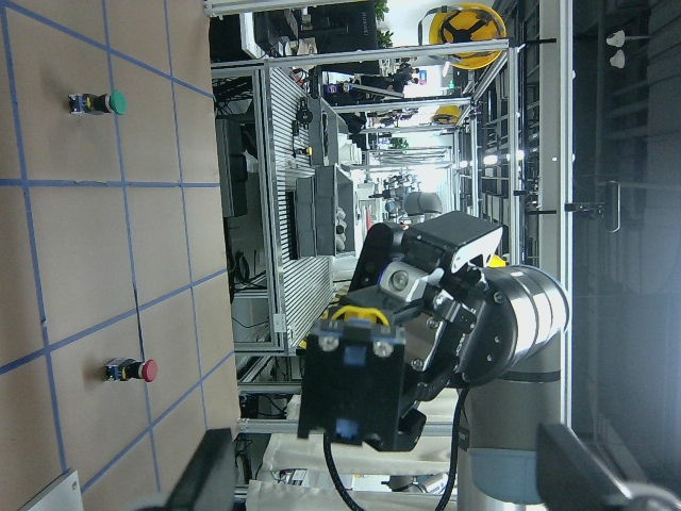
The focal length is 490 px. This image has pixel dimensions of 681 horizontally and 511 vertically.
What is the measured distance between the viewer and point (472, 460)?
420 millimetres

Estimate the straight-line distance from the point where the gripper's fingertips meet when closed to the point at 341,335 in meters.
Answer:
0.079

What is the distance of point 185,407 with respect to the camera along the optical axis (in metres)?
1.137

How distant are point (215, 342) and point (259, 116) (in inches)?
42.02

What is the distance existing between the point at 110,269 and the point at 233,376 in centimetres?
66.4

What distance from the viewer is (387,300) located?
0.930 ft

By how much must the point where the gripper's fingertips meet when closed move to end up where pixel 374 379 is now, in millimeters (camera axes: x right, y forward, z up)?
(2, 72, 0)

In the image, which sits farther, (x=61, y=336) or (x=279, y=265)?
(x=279, y=265)

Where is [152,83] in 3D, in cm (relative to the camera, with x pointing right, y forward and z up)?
(-39.8, 102.9, 36.3)

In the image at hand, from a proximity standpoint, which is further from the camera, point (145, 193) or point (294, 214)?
point (294, 214)

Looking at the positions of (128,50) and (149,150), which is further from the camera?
(149,150)

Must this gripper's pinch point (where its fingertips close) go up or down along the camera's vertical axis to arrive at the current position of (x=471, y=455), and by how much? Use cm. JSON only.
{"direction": "down", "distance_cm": 11.1}

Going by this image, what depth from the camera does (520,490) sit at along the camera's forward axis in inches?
15.70

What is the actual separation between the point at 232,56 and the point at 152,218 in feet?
4.057

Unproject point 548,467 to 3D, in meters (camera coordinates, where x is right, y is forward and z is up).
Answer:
(0.057, 0.137, -0.059)

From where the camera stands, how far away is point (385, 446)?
9.19 inches

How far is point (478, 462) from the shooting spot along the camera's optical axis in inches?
16.28

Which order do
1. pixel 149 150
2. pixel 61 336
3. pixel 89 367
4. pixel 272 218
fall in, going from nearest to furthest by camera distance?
pixel 61 336 → pixel 89 367 → pixel 149 150 → pixel 272 218

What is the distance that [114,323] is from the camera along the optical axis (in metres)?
0.876

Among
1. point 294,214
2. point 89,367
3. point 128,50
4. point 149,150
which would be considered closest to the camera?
point 89,367

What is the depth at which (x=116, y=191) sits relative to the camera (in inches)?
35.20

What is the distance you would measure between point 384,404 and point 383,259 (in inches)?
4.56

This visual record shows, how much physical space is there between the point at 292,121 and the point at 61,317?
1766mm

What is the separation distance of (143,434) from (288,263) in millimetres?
1288

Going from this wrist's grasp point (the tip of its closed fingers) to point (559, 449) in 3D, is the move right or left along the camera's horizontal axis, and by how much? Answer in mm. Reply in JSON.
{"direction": "right", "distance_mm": 45}

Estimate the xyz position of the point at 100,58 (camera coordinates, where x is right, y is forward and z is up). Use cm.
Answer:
(-42.1, 85.4, 34.6)

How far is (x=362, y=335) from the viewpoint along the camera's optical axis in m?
0.235
